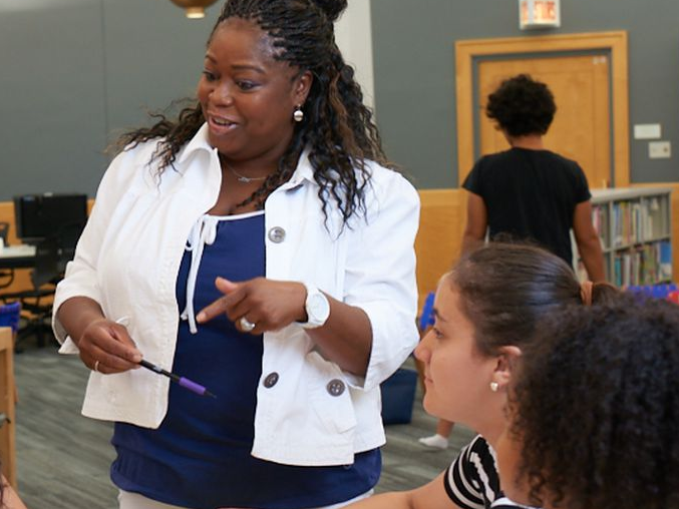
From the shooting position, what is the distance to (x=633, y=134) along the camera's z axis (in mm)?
11075

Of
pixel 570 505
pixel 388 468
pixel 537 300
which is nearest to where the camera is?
pixel 570 505

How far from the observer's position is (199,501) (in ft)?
6.58

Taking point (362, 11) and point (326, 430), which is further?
point (362, 11)

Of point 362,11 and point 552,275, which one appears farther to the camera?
point 362,11

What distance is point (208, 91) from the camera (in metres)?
2.03

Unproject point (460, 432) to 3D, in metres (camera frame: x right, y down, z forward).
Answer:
(0.61, 0.90, 6.50)

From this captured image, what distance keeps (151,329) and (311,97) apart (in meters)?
0.47

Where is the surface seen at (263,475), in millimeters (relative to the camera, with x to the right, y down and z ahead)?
(-119, 346, 1994)

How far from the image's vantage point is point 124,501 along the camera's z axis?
6.81 ft

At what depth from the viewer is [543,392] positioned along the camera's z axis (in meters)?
1.14

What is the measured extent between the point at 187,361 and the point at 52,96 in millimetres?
10482

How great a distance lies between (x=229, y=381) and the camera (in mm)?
1981

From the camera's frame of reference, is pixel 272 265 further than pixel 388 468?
No

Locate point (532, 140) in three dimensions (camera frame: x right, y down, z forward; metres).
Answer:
(0.79, -0.47, 5.37)

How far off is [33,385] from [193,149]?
6.20 m

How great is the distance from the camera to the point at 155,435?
2.00 m

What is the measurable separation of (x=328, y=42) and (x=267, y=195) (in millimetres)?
281

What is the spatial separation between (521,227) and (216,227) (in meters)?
3.23

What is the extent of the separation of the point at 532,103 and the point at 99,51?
7.48 m

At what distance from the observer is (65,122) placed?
12.0m

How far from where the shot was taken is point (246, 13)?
2041mm

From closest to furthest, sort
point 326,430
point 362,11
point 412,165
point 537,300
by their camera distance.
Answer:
point 537,300 < point 326,430 < point 362,11 < point 412,165
